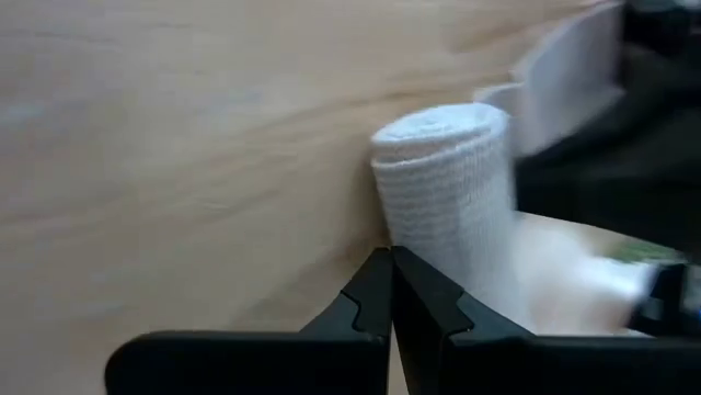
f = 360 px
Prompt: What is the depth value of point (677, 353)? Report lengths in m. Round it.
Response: Maybe 0.03 meters.

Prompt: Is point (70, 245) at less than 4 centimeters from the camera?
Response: No

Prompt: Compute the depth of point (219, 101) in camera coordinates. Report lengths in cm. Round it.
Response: About 8 centimeters from the camera.

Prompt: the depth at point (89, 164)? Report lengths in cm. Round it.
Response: 7 centimeters or so.

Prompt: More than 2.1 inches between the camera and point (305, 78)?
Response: Yes

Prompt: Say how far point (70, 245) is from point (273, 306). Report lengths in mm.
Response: approx 50 millimeters

